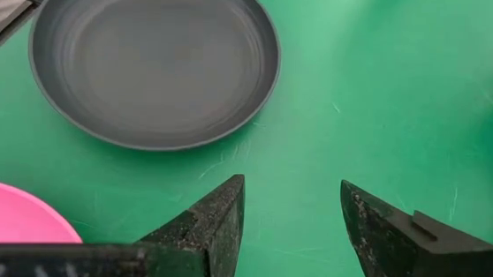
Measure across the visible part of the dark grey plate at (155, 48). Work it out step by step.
True span: about 18.6 cm
Opposite edges: (31, 62), (278, 62)
Span in the image = 278 - 31 = 247 px
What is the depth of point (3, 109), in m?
0.211
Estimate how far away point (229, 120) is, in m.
0.234
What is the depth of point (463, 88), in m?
0.312
